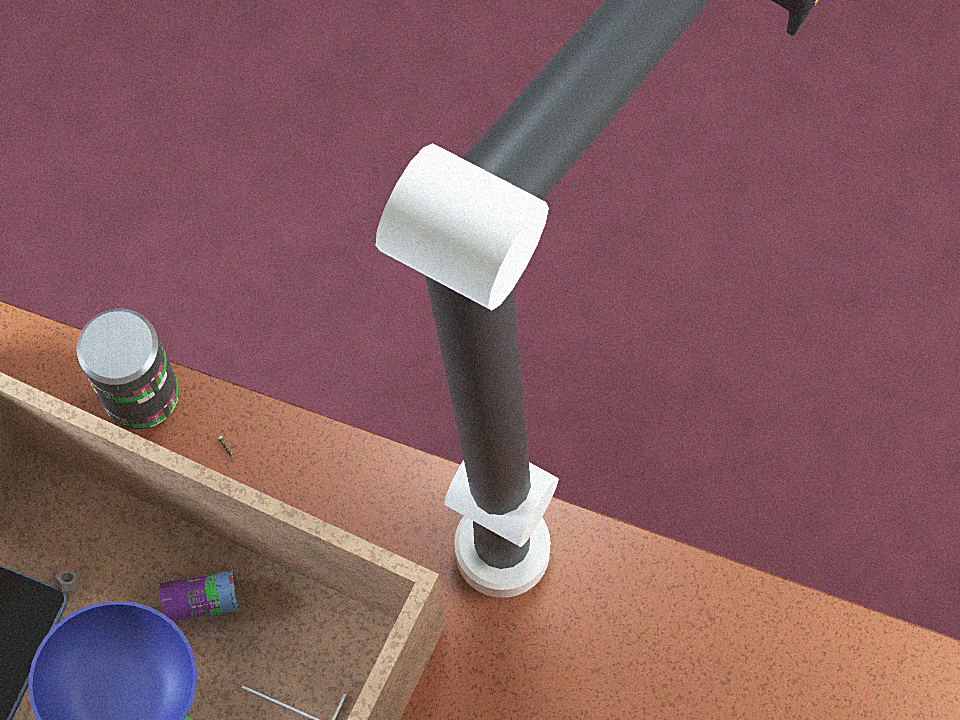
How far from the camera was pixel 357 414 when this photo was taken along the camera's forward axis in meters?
2.549

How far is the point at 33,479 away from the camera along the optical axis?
178.2 cm

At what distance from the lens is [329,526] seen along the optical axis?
1.591 metres

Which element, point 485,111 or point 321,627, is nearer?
point 321,627

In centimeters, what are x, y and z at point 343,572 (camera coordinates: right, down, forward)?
(-10.8, 16.8, 166.3)

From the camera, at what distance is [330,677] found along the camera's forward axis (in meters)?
1.720

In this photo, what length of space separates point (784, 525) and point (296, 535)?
3.318ft

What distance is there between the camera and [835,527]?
249.1cm

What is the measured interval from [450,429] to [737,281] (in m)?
0.403

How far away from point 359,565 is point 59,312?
1.098 metres

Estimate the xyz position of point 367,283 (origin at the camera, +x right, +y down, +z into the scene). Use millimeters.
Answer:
(-140, -95, 2608)

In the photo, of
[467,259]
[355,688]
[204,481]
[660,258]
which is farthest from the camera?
[660,258]

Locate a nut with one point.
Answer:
(67, 576)

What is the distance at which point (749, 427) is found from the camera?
8.319ft

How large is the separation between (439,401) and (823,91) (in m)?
0.643

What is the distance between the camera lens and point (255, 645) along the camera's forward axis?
1.730m

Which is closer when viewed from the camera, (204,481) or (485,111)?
(204,481)

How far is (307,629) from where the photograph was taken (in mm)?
1734
